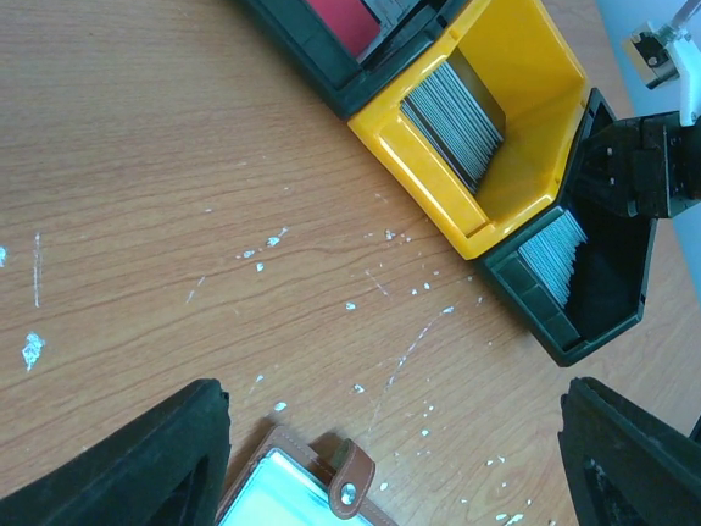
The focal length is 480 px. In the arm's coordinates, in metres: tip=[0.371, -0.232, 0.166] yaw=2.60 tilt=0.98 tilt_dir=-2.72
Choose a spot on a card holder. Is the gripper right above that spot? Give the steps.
Card holder: pixel (285, 465)
Going straight down, the gripper lands at: (167, 401)
Offset right in the picture ≈ 0.053 m
Offset up in the picture ≈ -0.029 m
Picture right, in the arm's axes = (cos(yaw), sin(yaw)) = (cos(2.60), sin(2.60)) = (-0.857, 0.516)
Picture up, in the arm's axes = (-sin(yaw), cos(yaw)) = (-0.516, -0.857)
Move = offset right × picture right + offset up × picture up = 0.053 × (-0.857, 0.516) + (-0.029) × (-0.516, -0.857) = (-0.030, 0.052) m
Goal = tip + move = (0.371, -0.232) + (-0.030, 0.052) = (0.341, -0.180) m
Length of the move = √((-0.030)² + 0.052²) = 0.060 m
Lined up (within 0.02 m)? 0.060 ≥ 0.02, so no
